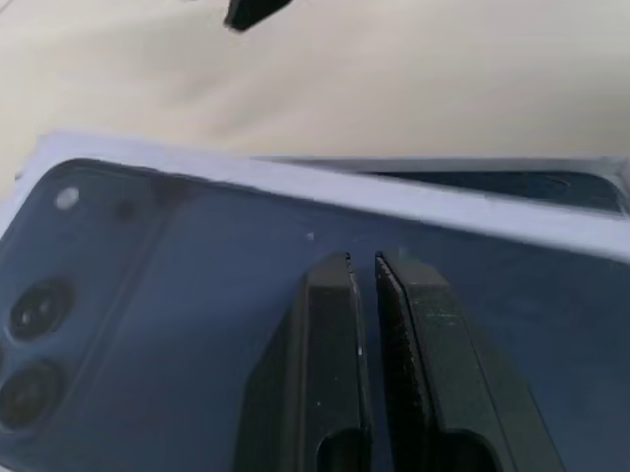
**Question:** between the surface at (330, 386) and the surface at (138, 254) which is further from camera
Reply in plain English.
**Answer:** Looking at the surface at (330, 386) and the surface at (138, 254), the one further back is the surface at (138, 254).

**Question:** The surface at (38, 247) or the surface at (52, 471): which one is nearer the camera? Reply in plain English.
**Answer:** Comparing how far the surface at (38, 247) and the surface at (52, 471) are from the camera, the nearer is the surface at (52, 471).

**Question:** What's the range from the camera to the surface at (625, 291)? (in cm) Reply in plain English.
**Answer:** The depth of the surface at (625, 291) is 9.3 cm.

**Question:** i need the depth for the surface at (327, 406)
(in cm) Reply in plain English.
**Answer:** The camera is separated from the surface at (327, 406) by 6.1 cm.

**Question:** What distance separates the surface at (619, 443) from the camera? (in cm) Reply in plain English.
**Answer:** The distance from the camera to the surface at (619, 443) is 8.4 cm.

